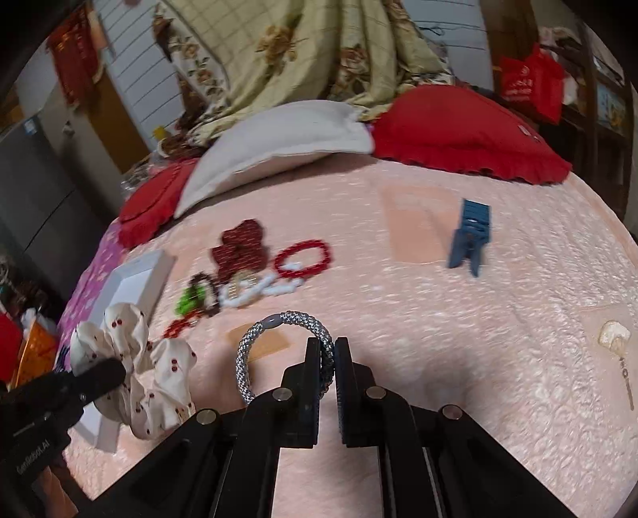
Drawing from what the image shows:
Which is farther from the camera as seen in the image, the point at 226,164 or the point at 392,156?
the point at 226,164

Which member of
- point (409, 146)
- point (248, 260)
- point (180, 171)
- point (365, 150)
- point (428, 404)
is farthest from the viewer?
point (180, 171)

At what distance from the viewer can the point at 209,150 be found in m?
0.46

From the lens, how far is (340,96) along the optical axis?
71.0 cm

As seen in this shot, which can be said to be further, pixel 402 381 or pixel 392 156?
pixel 392 156

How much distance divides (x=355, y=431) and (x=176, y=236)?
49.5 centimetres

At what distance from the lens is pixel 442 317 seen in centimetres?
19.2

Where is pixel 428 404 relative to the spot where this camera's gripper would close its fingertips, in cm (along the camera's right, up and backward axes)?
(7.8, -5.3, -2.4)

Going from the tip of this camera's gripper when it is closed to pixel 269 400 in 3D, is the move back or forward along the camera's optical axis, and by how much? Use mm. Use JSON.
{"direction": "back", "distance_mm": 54}

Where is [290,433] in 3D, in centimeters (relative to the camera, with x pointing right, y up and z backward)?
(-1.0, -4.8, -6.8)

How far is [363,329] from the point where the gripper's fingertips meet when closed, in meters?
0.09

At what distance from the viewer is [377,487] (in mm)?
125

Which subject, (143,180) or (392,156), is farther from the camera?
(143,180)

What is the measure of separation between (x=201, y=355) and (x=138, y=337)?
4.68 inches

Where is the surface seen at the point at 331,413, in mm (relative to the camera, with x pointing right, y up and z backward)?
(8, -101, -171)

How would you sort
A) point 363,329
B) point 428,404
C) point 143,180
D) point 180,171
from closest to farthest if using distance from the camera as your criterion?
point 428,404
point 363,329
point 180,171
point 143,180

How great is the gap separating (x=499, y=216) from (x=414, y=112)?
0.26m

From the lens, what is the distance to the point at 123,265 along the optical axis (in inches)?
15.48

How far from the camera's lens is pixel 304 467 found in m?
0.15

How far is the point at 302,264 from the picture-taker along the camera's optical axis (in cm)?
27.8

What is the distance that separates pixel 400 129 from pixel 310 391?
44.8cm

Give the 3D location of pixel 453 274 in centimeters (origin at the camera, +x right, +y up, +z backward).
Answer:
(12.7, 0.8, -21.2)

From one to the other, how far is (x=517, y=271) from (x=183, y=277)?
436mm

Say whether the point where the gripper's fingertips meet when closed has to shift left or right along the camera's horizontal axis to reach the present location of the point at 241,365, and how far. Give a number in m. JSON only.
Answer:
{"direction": "left", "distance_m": 0.046}

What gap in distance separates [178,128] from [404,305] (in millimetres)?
1257

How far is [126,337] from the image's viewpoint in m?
0.12

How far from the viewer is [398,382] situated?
0.17m
